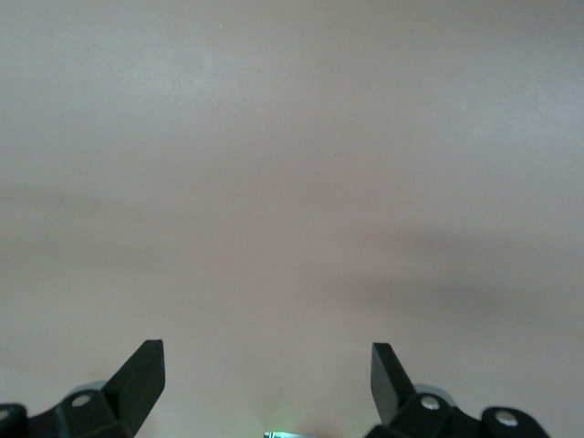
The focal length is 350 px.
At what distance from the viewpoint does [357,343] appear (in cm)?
60.1

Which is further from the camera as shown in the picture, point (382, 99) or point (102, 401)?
point (382, 99)

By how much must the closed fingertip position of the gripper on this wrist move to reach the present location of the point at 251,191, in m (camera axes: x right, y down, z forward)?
(-0.056, -0.105, 0.386)

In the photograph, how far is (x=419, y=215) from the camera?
544 mm

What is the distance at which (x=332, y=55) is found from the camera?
1.632 feet

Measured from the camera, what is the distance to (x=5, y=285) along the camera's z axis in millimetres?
609

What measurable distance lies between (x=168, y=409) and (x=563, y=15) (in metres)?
0.882

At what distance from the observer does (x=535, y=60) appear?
48.5 centimetres

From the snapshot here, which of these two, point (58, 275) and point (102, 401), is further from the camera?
point (58, 275)

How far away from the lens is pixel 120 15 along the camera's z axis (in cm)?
50.0

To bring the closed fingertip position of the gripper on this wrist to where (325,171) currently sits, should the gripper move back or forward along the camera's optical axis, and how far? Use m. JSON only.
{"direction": "forward", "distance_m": 0.372}

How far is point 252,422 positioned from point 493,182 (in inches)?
23.03

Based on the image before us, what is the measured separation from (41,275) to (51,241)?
0.221ft

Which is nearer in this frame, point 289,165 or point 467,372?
point 289,165

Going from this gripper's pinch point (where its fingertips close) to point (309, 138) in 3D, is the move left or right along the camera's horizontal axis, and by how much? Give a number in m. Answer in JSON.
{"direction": "right", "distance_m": 0.034}

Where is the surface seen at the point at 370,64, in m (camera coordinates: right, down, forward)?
(0.108, -0.221, 0.497)

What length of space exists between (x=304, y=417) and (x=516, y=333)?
1.297ft

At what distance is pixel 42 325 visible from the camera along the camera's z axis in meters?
0.624

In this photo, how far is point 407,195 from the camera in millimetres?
538

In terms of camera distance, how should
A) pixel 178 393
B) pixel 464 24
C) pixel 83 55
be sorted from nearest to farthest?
pixel 464 24
pixel 83 55
pixel 178 393

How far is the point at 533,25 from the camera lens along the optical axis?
0.475 m

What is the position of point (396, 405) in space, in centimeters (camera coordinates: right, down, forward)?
(3.3, 6.0, 11.4)

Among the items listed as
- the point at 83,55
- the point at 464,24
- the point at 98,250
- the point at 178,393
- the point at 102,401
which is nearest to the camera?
the point at 102,401

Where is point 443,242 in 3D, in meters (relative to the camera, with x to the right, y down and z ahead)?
(0.233, 0.034, 0.552)

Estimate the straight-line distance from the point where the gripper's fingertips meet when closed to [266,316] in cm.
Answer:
44.8

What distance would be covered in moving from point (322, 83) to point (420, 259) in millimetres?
309

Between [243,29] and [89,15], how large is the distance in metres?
0.223
